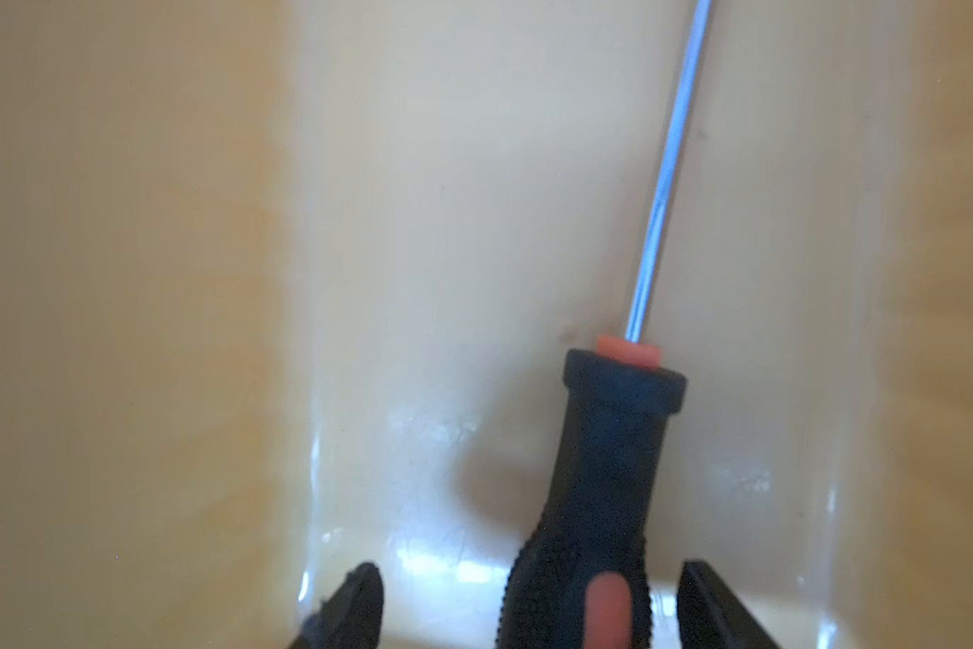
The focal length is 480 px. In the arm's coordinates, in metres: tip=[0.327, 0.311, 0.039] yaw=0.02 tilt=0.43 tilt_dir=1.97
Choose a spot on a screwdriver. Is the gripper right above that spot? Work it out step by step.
Screwdriver: at (575, 627)
Going straight down, the gripper lands at: (527, 584)
Offset right in the image ~ 0.010 m
Offset up in the image ~ -0.004 m
Image right, in the arm's axes = (cos(yaw), sin(yaw)) = (cos(0.02), sin(0.02)) = (1.000, 0.020)
Image up, in the arm's axes = (-sin(yaw), cos(yaw)) = (-0.020, 1.000)
Move = offset right * image right + offset up * image up = 0.010 * (1.000, 0.020) + (-0.004) * (-0.020, 1.000) = (0.010, -0.004) m
New position = tip + move = (0.327, 0.311) + (0.010, -0.004) = (0.337, 0.307) m
Length of the move = sqrt(0.010**2 + (-0.004)**2) = 0.011 m
Lined up (within 0.02 m)? 0.011 < 0.02, so yes
